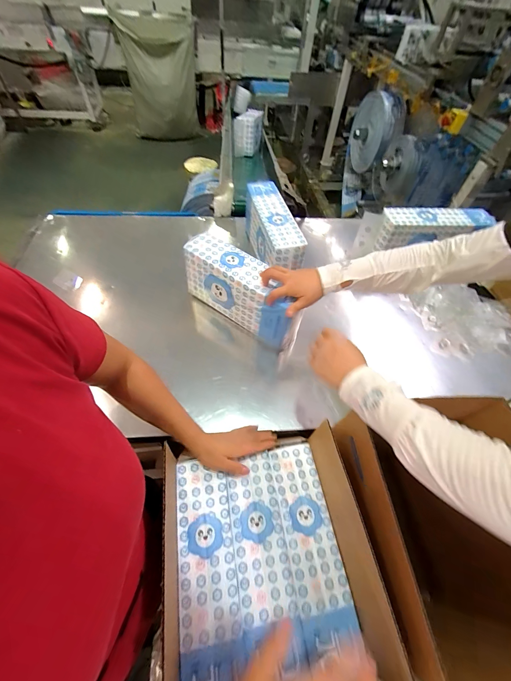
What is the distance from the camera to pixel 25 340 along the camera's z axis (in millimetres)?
230

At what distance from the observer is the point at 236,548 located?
0.46 meters

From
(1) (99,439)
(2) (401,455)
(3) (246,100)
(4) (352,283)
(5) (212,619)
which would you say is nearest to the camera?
(1) (99,439)

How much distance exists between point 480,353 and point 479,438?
1.888 ft

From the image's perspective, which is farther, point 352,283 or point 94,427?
point 352,283

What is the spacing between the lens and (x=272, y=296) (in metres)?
0.60

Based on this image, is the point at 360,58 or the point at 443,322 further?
the point at 360,58

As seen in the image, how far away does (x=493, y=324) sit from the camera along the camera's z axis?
2.577ft

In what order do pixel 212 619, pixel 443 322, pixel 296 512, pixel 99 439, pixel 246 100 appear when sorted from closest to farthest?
pixel 99 439 → pixel 212 619 → pixel 296 512 → pixel 443 322 → pixel 246 100

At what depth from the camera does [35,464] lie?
20.4cm

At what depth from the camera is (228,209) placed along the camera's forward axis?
102.0cm

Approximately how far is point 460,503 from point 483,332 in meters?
0.66

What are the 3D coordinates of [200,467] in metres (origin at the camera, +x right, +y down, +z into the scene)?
(-0.102, 0.235, 0.513)

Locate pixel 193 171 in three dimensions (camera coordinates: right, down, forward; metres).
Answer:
(-0.505, -1.381, 2.278)

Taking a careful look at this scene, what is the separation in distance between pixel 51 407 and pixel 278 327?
48.6 cm

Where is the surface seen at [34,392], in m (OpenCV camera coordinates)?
(-0.177, 0.042, 0.223)

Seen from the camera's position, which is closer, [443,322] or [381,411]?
[381,411]

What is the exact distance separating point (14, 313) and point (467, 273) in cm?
66.3

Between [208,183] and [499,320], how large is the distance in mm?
1719

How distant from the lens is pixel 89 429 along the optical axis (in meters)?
0.26

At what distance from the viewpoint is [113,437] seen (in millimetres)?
287

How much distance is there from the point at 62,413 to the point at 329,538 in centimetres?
47.0

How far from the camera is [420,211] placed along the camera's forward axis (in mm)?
830
